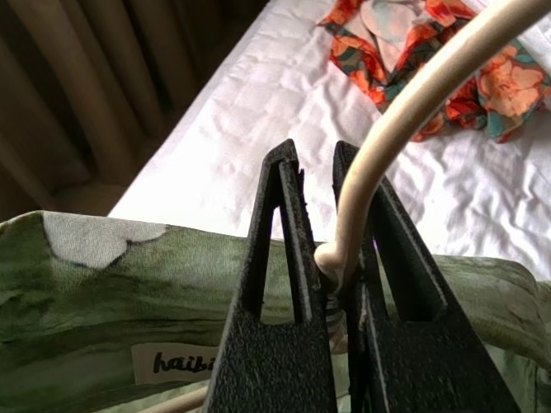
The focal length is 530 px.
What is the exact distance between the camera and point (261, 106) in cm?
95.7

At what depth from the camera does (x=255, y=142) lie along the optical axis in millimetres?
911

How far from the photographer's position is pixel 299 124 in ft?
3.021

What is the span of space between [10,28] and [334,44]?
103.1cm

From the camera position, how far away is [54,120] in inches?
65.28

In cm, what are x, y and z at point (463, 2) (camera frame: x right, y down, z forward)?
(32.4, -35.3, 89.6)

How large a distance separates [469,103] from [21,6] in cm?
113.8

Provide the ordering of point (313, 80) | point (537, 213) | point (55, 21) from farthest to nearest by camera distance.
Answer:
1. point (55, 21)
2. point (313, 80)
3. point (537, 213)

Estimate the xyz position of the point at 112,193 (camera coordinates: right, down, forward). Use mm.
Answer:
(-527, -43, 1716)

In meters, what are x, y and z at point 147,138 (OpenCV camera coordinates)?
(-0.420, -0.221, 1.727)

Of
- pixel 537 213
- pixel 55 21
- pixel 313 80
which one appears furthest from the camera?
pixel 55 21

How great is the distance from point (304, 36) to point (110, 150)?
0.811 m

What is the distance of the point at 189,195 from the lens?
866 millimetres

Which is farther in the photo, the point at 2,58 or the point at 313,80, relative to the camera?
the point at 2,58

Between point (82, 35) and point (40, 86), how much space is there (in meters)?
0.303

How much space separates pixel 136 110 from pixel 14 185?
455 mm

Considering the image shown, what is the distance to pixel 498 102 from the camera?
801 millimetres

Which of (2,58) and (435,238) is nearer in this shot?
(435,238)

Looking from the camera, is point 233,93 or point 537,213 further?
point 233,93

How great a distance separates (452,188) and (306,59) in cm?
38.7

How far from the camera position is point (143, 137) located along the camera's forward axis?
5.620 feet

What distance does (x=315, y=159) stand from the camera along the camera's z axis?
0.875 m

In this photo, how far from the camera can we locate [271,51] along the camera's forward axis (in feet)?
3.416
